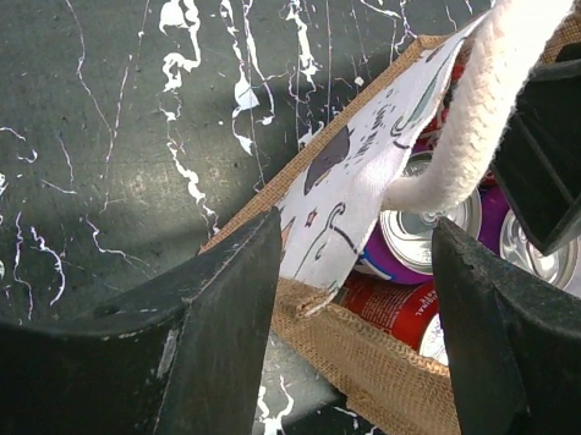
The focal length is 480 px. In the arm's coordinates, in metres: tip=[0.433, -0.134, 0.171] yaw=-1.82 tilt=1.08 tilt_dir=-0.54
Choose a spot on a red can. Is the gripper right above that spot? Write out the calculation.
Red can: pixel (405, 312)
Spot straight below the gripper: (353, 226)
Offset right in the image ≈ 0.051 m
Offset up in the image ≈ -0.037 m
Image right, in the arm's axes = (cos(yaw), sin(yaw)) = (cos(-1.82), sin(-1.82)) = (-0.247, -0.969)
Image up, in the arm's axes = (-sin(yaw), cos(yaw)) = (0.969, -0.247)
Move = offset right × image right + offset up × image up = 0.051 × (-0.247, -0.969) + (-0.037) × (0.969, -0.247) = (-0.048, -0.040) m
Goal = tip + move = (0.433, -0.134) + (-0.048, -0.040) = (0.385, -0.174) m
Distance to move = √((-0.048)² + (-0.040)²) = 0.062 m
Lined up (within 0.02 m)? 0.062 ≥ 0.02, so no
